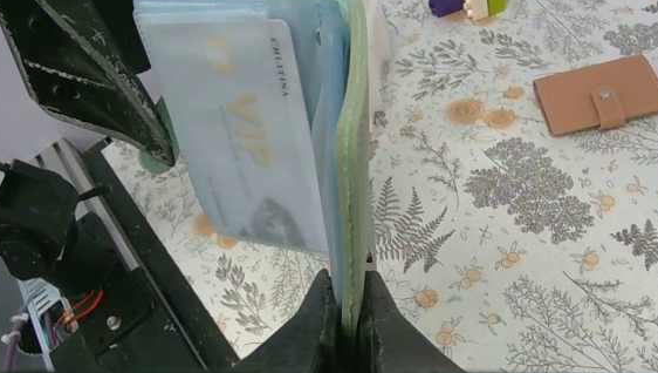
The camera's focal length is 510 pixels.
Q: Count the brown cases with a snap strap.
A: Just one.
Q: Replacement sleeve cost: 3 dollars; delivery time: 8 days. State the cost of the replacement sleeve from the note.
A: The replacement sleeve costs 3 dollars.
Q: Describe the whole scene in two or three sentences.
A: A dark gripper holds a bluish translucent card holder upright in front of the camera, with a pale card showing through one of its sleeves. Behind it is a white surface printed with plants, where a brown wallet-like case with a snap strap lies at the right. A small colorful object is partly visible at the top edge, and dark machinery with colored wires is at the lower left.
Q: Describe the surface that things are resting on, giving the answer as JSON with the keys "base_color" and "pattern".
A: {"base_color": "white", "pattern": "grey plants and ferns with small orange-tan details"}
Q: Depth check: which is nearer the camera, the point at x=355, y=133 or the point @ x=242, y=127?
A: The point at x=355, y=133
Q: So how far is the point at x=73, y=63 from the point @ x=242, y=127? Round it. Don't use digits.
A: Four inches
